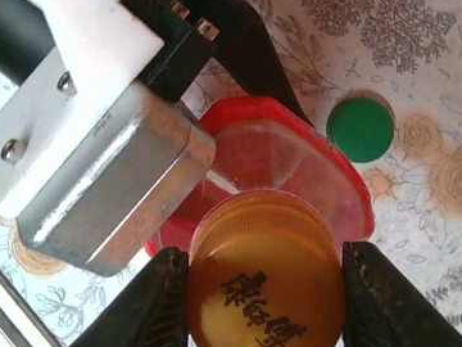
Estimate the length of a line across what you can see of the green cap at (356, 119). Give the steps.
True span ≈ 4.1 cm
Endpoints: (339, 102), (388, 149)
Span in the image = √((388 - 339)² + (149 - 102)²) = 68 px
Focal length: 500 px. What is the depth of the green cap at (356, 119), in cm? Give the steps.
Distance from the camera = focal length · true span / span in the image = 500 · 4.1 / 68 = 30.1 cm
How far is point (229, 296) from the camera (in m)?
0.089
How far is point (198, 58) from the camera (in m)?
0.110
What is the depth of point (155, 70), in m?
0.106
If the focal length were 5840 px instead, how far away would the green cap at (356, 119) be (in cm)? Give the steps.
Distance from the camera = focal length · true span / span in the image = 5840 · 4.1 / 68 = 352.1 cm
